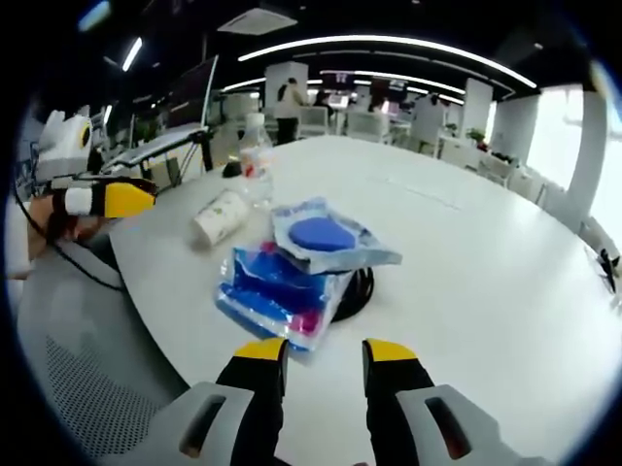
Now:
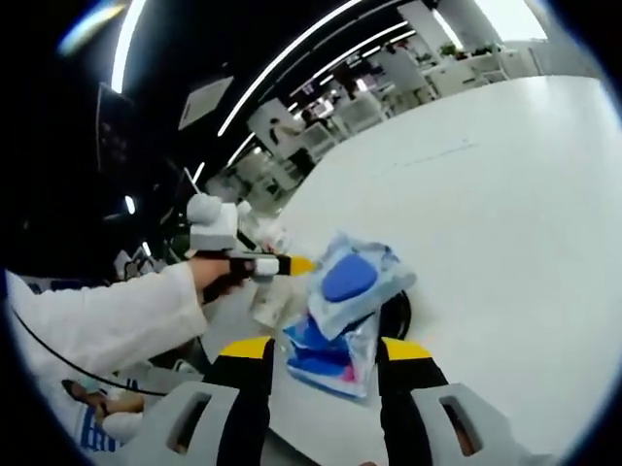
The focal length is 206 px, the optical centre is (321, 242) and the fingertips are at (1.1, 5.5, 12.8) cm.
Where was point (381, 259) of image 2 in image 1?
[359, 235]
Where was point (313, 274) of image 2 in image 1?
[278, 216]
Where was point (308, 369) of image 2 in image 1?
[247, 303]
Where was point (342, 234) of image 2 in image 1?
[322, 199]
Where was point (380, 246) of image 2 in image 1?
[358, 226]
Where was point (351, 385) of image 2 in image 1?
[300, 337]
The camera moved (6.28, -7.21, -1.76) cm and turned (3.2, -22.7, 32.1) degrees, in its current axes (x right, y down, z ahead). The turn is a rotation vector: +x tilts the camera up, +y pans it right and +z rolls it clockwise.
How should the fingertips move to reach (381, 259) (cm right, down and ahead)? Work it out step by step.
Match in image 1: (359, 235)
Lens distortion: small
Without the rotation = (359, 235) rotated by (-3.2, 22.7, -32.1) degrees = (442, 199)
Parallax in x = 442 − 381 = 61 px
Pixels from centre = 442 − 321 = 121 px
Depth = (focal length × move right − pixels from centre × move ahead) ÷ parallax = (206 × 6.28 − 121 × (-1.76)) ÷ 61 = (1293.68 − (-212.96)) ÷ 61 = 1506.64 ÷ 61 = 24.7 cm
Right of the camera ≈ 7.4 cm
Down from the camera ≈ 2.1 cm
From the fingertips = (right, down, depth) − fingertips = (7.4, 2.1, 24.7) − (1.1, 5.5, 12.8) = (6.3, -3.4, 11.9) cm
If I closed now, would that point be between the fingertips? no
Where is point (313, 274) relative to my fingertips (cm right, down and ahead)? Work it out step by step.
Match in image 1: (278, 216)
Lens distortion: small
Without the rotation = (278, 216) rotated by (-3.2, 22.7, -32.1) degrees = (352, 231)
Parallax in y = 231 − 274 = -43 px
Pixels from centre = 231 − 242 = -11 px
Depth = (focal length × move down − pixels from centre × move ahead) ÷ parallax = (206 × (-7.21) − (-11) × (-1.76)) ÷ (-43) = (-1485.26 − 19.36) ÷ (-43) = -1504.62 ÷ (-43) = 35.0 cm
Right of the camera = (x − centre x) × depth ÷ focal length = (313 − 321) × 35.0 ÷ 206 = -1.4 cm
Down from the camera = (y − centre y) × depth ÷ focal length = (274 − 242) × 35.0 ÷ 206 = 5.4 cm
From the fingertips = (right, down, depth) − fingertips = (-1.4, 5.4, 35.0) − (1.1, 5.5, 12.8) = (-2.5, -0.1, 22.2) cm
If I closed now, would that point be between the fingertips? no
